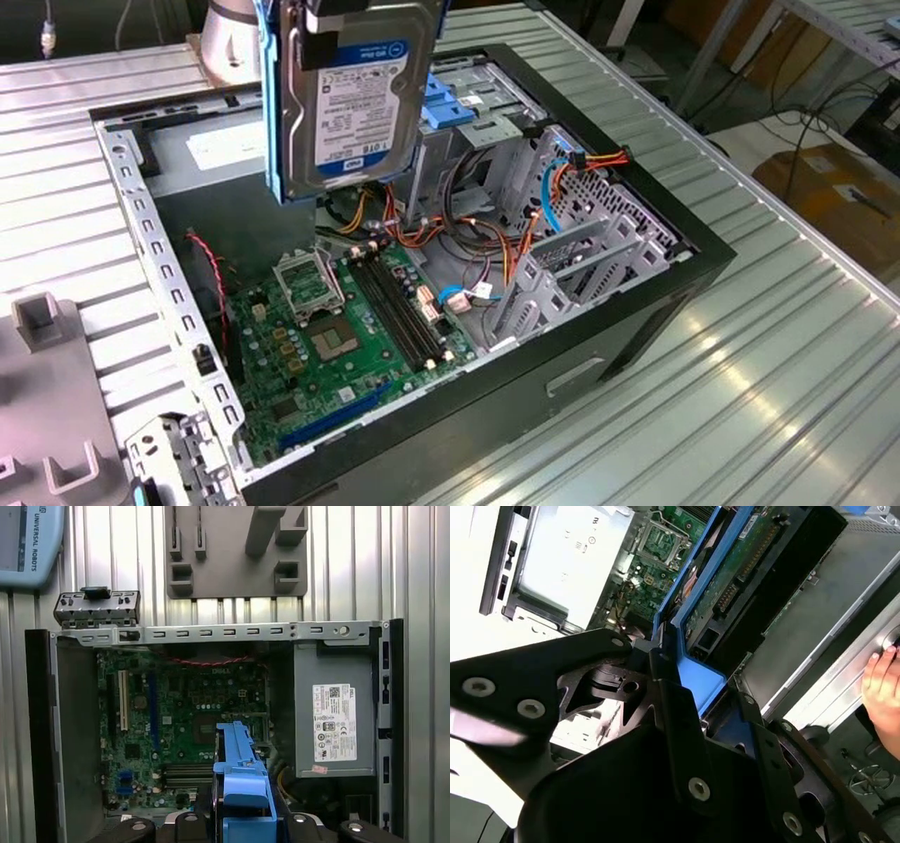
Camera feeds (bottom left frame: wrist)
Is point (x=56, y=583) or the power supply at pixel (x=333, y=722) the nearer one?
the power supply at pixel (x=333, y=722)

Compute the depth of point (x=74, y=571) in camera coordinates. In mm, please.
457 mm

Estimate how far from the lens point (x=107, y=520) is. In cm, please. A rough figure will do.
46 cm

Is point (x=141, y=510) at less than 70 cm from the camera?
yes

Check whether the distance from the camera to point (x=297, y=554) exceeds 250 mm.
yes

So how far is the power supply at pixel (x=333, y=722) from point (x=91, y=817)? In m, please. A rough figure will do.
0.34 m

